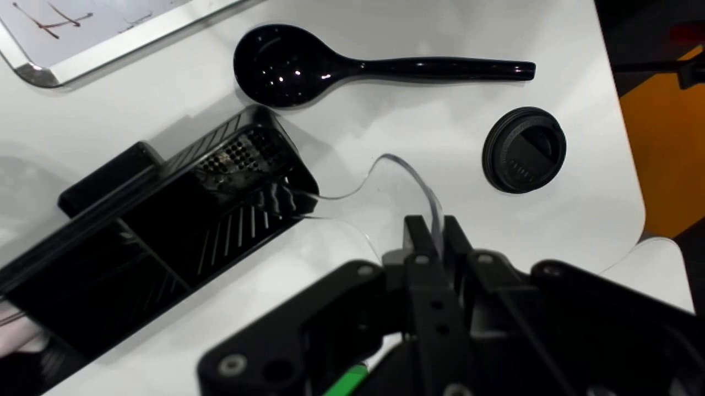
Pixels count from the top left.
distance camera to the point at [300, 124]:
323 millimetres
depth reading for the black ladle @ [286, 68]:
290 millimetres
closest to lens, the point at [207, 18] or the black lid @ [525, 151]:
The point at [207, 18]
